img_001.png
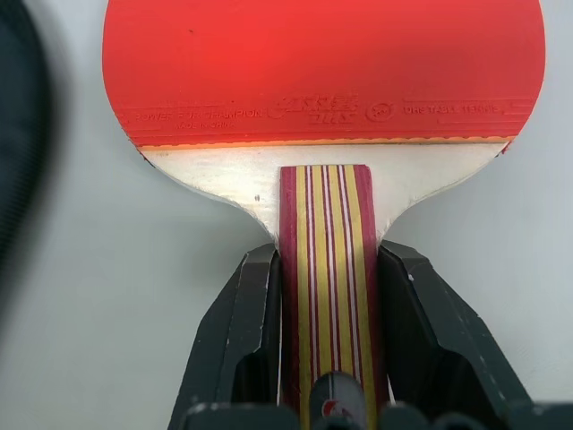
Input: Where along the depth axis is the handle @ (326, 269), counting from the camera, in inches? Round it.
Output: 3 inches
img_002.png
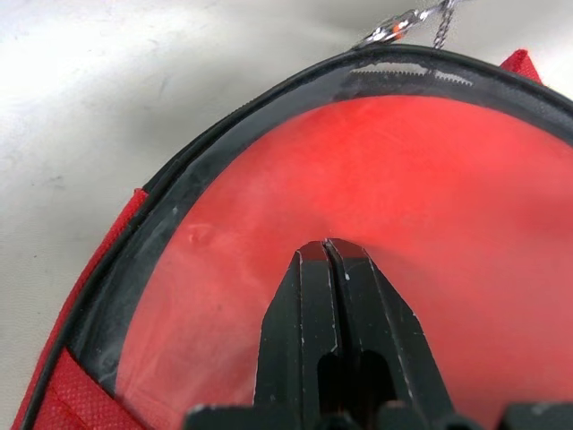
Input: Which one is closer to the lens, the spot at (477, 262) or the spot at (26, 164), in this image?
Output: the spot at (477, 262)
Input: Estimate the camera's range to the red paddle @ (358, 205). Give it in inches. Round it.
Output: 4 inches
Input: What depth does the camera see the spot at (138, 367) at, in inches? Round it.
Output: 4 inches
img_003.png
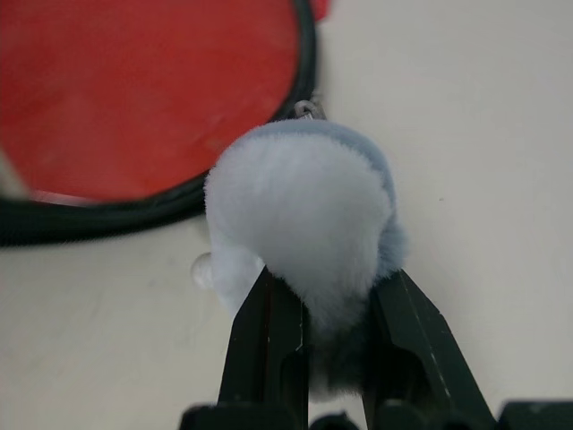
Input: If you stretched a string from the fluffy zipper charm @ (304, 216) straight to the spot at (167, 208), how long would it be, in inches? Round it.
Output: 4 inches
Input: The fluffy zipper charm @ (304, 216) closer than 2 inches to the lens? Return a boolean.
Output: false
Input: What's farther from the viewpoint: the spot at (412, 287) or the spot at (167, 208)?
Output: the spot at (167, 208)
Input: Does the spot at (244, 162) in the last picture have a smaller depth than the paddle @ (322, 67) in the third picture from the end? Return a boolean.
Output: true
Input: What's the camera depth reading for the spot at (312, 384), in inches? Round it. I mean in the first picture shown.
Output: 3 inches
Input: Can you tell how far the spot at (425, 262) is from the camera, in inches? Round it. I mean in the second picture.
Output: 4 inches
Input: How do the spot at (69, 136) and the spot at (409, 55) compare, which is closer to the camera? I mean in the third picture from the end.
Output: the spot at (409, 55)
